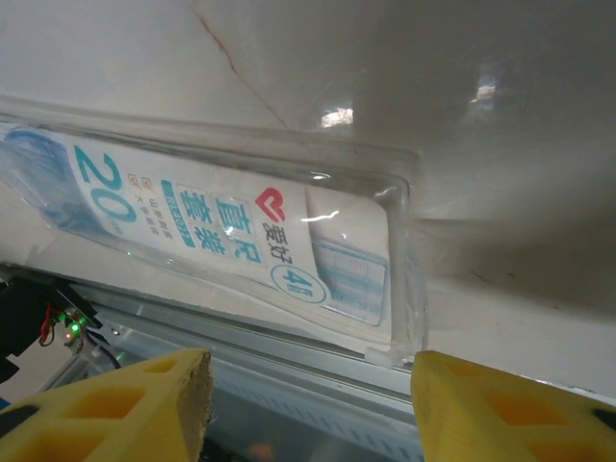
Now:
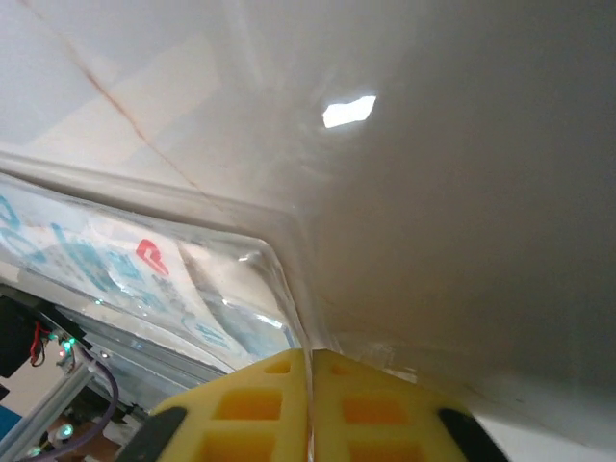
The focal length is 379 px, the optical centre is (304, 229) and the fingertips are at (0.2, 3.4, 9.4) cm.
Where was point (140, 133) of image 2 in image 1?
[233, 68]
